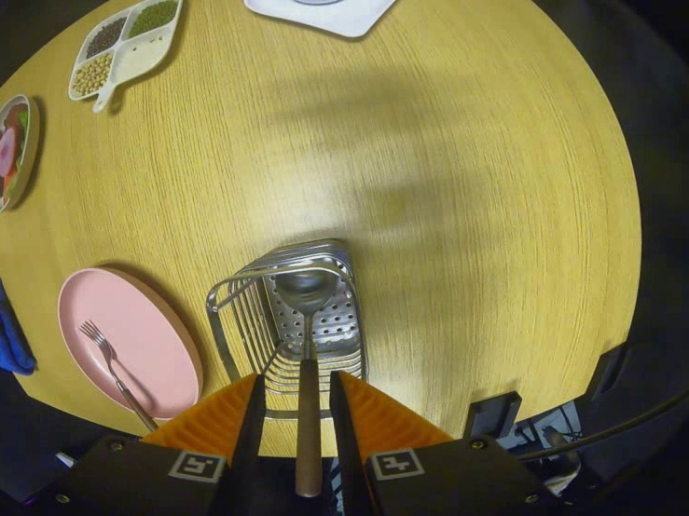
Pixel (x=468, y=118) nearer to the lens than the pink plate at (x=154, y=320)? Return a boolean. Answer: True
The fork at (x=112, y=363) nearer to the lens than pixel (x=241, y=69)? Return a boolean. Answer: False
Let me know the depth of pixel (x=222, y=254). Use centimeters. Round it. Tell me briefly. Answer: From the lens, pixel (x=222, y=254) is about 24 cm away.
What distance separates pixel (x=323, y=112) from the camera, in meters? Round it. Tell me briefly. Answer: Pixel (x=323, y=112) has a depth from the camera of 0.22 m.
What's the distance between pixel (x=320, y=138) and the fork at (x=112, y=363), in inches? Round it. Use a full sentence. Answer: A string stretched from pixel (x=320, y=138) to the fork at (x=112, y=363) would measure 14 in.
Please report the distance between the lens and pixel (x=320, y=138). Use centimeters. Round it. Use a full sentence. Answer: Relative to the camera, pixel (x=320, y=138) sits at a depth of 22 cm.
